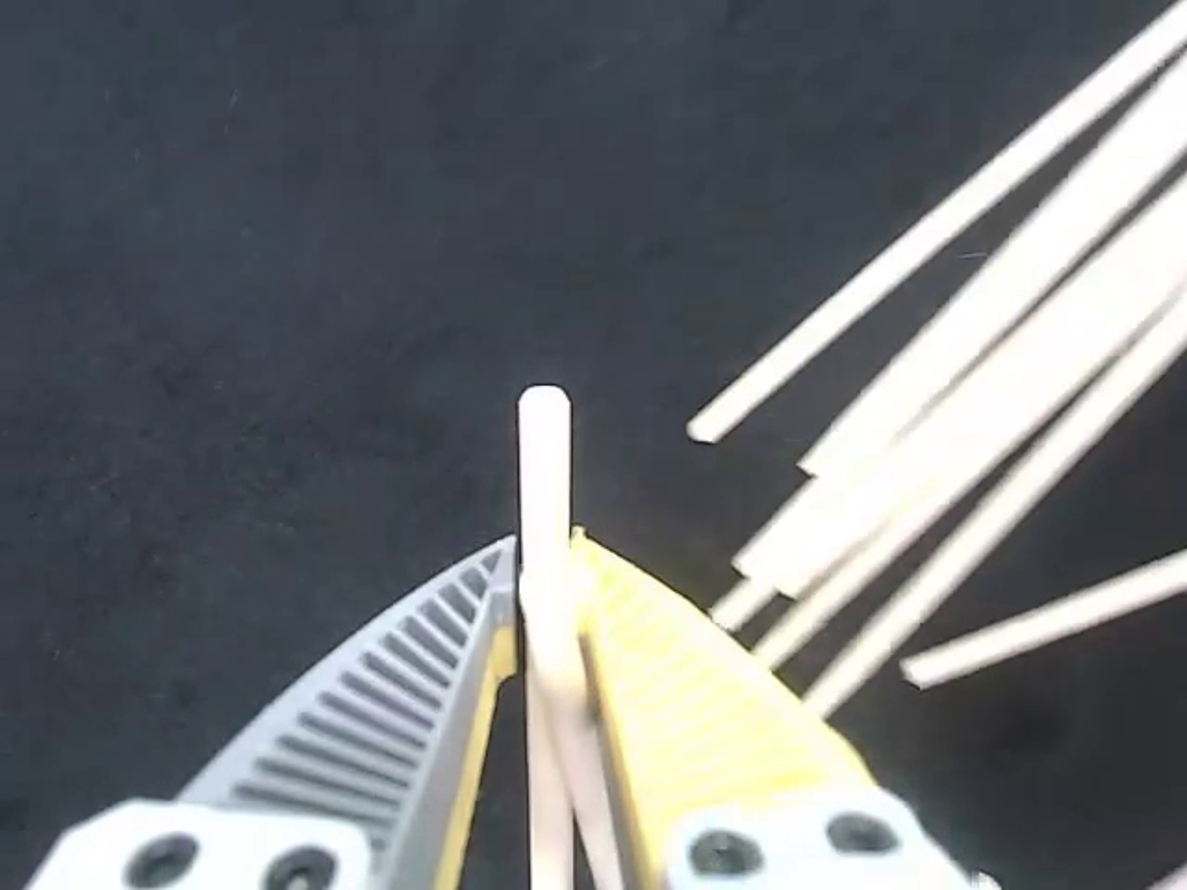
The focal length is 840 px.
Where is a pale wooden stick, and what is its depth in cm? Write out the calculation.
Position in the image: (1132, 158)
Edges: (992, 260), (1036, 302)
Span in pixels = √((1036 − 992)² + (302 − 260)²) = 61 px
True span ≈ 1.6 cm
Distance from the camera = focal length × true span ÷ span in pixels = 840 × 1.6 ÷ 61 = 22.0 cm
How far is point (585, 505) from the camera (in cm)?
21.6
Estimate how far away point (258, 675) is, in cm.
22.0
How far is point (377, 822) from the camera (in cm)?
7.9
